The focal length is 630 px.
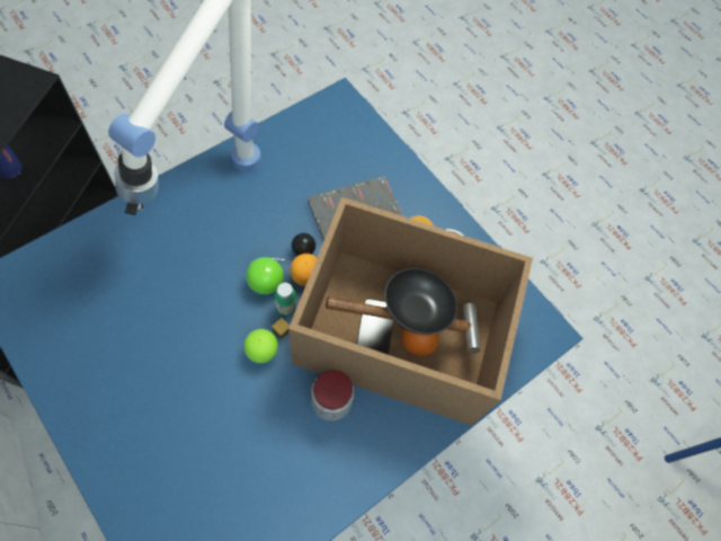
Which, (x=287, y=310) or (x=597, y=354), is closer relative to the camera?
(x=287, y=310)

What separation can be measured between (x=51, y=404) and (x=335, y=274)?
2.119ft

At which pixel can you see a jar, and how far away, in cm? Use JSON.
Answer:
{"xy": [331, 395], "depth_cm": 122.8}

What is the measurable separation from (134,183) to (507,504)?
1585mm

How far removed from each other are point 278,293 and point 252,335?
10.1 cm

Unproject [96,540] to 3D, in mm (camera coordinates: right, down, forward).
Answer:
(-814, 832, 1952)

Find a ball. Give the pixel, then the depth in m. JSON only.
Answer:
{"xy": [303, 244], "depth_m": 1.415}

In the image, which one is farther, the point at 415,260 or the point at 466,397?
the point at 415,260

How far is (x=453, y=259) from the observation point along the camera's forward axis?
52.50 inches

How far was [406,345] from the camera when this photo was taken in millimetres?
1336

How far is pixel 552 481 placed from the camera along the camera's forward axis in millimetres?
2127

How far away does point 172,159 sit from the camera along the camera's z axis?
256.5 centimetres

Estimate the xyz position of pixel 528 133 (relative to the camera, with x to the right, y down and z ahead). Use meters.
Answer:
(0.732, -0.595, 2.753)

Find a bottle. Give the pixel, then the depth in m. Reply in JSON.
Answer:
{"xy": [285, 300], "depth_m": 1.326}

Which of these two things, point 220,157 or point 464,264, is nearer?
point 464,264

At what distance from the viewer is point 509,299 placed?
50.70 inches

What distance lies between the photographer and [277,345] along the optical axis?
133.0cm

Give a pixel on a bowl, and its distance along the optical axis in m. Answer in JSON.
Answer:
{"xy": [420, 301], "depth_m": 1.322}

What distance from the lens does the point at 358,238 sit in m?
1.383

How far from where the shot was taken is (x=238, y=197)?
151.8cm

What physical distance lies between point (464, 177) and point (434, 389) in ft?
5.215
